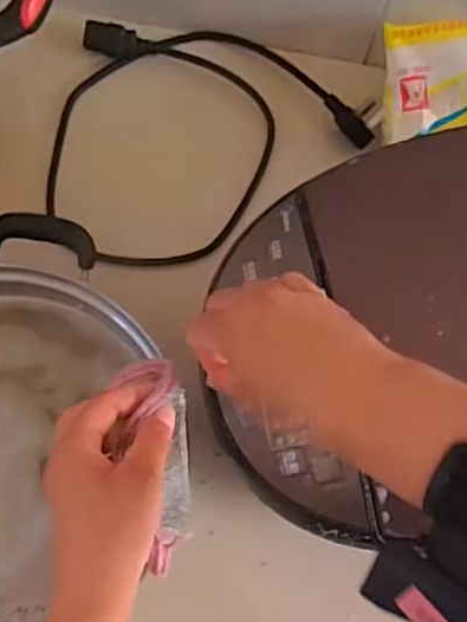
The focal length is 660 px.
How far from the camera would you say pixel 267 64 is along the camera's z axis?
0.642 m

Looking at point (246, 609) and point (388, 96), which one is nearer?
point (246, 609)

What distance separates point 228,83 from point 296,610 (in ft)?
1.507

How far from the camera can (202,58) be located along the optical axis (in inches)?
25.29

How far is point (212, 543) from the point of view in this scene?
50.3cm

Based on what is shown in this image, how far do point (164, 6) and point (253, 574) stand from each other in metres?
0.509

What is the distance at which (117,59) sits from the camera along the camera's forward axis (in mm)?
630

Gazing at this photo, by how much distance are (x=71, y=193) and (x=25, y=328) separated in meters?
0.153

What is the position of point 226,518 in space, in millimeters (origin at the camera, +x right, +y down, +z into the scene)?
(-6, 167, 513)

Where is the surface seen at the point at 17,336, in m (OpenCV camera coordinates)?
(-0.164, 0.020, 0.496)

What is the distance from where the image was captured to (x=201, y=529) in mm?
507

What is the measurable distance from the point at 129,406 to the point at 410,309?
0.162 metres

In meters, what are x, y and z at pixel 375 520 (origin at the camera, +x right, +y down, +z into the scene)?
(0.078, 0.116, 0.357)

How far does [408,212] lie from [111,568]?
0.257 metres

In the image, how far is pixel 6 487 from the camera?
45.9cm

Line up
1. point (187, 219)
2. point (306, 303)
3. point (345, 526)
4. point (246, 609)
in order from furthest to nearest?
point (187, 219)
point (246, 609)
point (345, 526)
point (306, 303)

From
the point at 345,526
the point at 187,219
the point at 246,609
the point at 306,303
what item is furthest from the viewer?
the point at 187,219

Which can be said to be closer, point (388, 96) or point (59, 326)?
point (59, 326)

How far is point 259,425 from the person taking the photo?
375mm

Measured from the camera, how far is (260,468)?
1.222ft

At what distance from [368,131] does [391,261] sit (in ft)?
0.873

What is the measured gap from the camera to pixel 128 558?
0.973 feet
